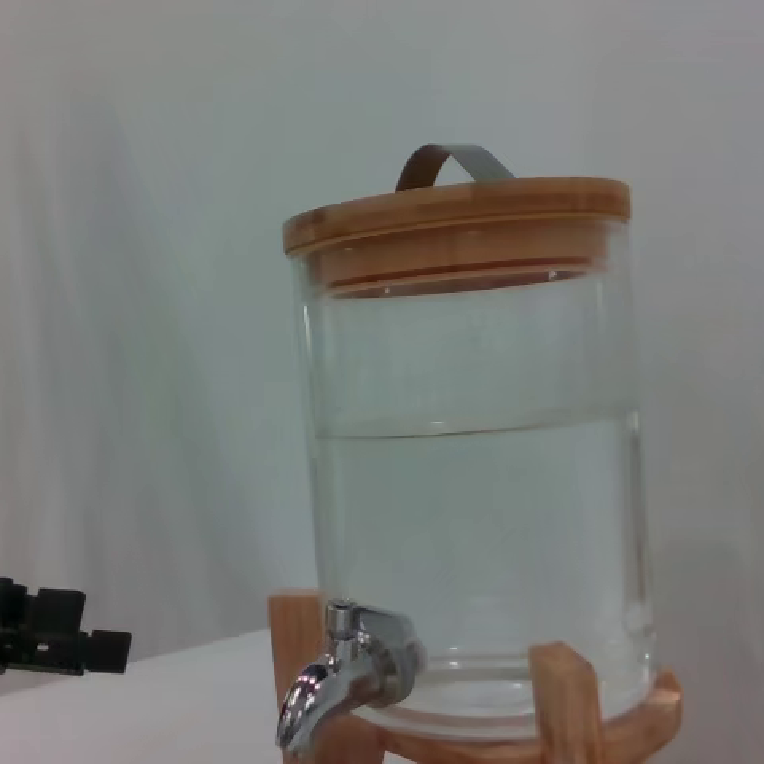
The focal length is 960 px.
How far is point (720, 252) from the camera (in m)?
0.51
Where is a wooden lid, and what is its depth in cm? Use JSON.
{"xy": [422, 206], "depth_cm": 36.9}
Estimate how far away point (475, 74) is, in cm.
64.2
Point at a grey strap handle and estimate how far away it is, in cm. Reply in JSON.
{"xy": [419, 174], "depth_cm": 44.0}
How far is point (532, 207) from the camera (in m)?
0.37
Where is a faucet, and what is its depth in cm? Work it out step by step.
Pixel: (373, 659)
Endpoints: (307, 666), (390, 704)
Apparent size = √((390 - 307)² + (704 - 666)²) = 91 px
Physical size ≈ 4.0 cm
Depth = focal length · physical size / apparent size = 960 · 4.0 / 91 = 42.2 cm
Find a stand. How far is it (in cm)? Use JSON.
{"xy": [575, 736], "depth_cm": 35.2}
